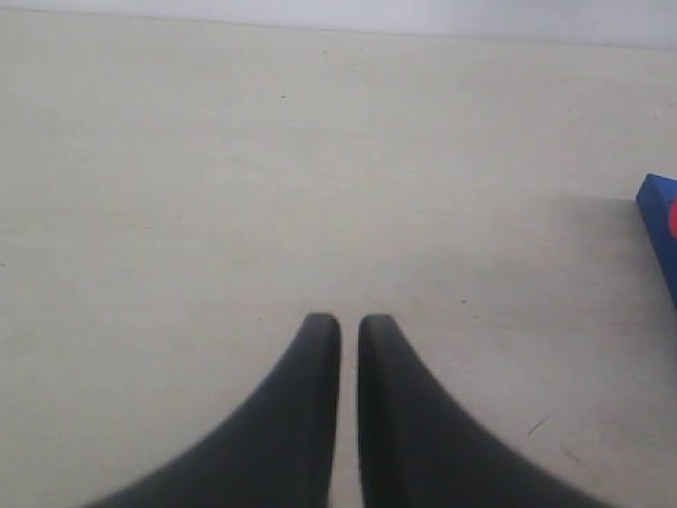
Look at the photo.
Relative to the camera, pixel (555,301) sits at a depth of 38.9 cm.
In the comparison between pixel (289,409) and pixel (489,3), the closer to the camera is pixel (289,409).
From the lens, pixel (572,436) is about 31.9 cm away.
